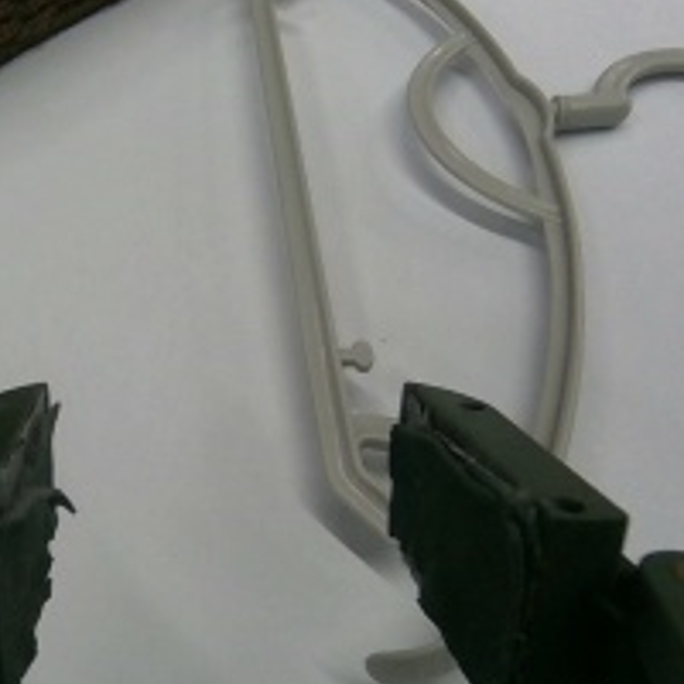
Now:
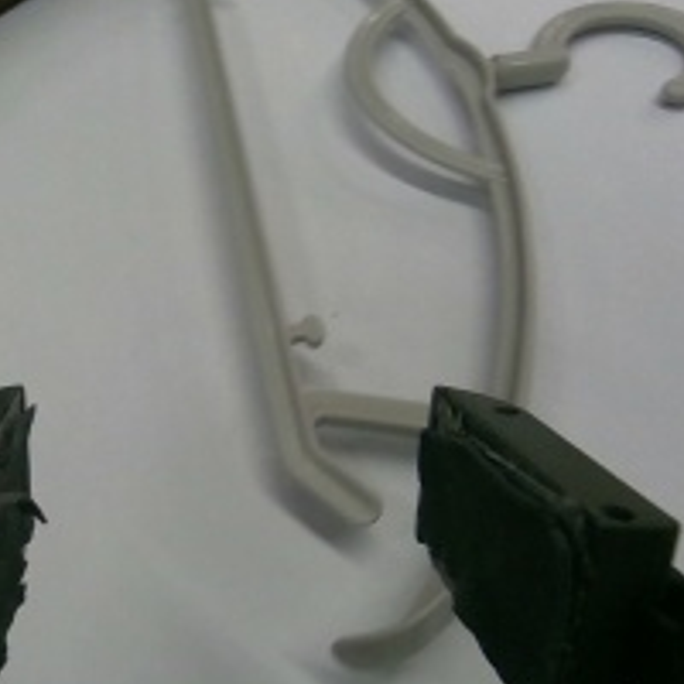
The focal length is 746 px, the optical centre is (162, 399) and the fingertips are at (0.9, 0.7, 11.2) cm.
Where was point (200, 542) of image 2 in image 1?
[241, 552]
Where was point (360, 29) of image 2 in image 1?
[424, 62]
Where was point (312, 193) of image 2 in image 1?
[368, 221]
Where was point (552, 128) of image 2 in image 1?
[609, 172]
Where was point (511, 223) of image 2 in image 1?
[563, 262]
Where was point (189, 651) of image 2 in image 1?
[226, 656]
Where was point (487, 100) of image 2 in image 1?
[545, 141]
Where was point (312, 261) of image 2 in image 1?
[365, 287]
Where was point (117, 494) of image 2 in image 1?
[163, 500]
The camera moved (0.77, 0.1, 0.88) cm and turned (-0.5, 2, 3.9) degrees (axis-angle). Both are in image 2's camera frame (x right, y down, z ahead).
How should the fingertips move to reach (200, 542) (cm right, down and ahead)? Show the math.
Same point in image 1: (241, 552)
Lens distortion: small
Without the rotation = (241, 552) rotated by (0.5, -2, -3.9) degrees = (225, 540)
Disparity in x = 225 - 200 = 25 px
Pixels from centre = 225 - 162 = 63 px
Depth = (focal length * move right - pixels from centre * move ahead) / disparity = (746 * 0.77 - 63 * 0.88) / 25 = (574.42 - 55.44) / 25 = 518.98 / 25 = 20.8 cm
Right of the camera = (x - centre x) * depth / focal length = (200 - 162) * 20.8 / 746 = 1.1 cm
Down from the camera = (y - centre y) * depth / focal length = (542 - 399) * 20.8 / 746 = 4.0 cm
Offset = (right, down, depth) - fingertips = (1.1, 4.0, 20.8) - (0.9, 0.7, 11.2) = (0.2, 3.3, 9.6) cm
Between the fingers? no
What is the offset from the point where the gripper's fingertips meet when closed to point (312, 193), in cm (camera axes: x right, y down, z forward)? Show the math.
Same point in image 1: (368, 221)
Lens distortion: small
Without the rotation = (368, 221) rotated by (0.5, -2, -3.9) degrees = (328, 203)
Disparity in x = 328 - 312 = 16 px
Pixels from centre = 328 - 162 = 166 px
Depth = (focal length * move right - pixels from centre * move ahead) / disparity = (746 * 0.77 - 166 * 0.88) / 16 = (574.42 - 146.08) / 16 = 428.34 / 16 = 26.8 cm
Right of the camera = (x - centre x) * depth / focal length = (312 - 162) * 26.8 / 746 = 5.4 cm
Down from the camera = (y - centre y) * depth / focal length = (193 - 399) * 26.8 / 746 = -7.4 cm
Offset = (right, down, depth) - fingertips = (5.4, -7.4, 26.8) - (0.9, 0.7, 11.2) = (4.5, -8.1, 15.6) cm
Between the fingers? no
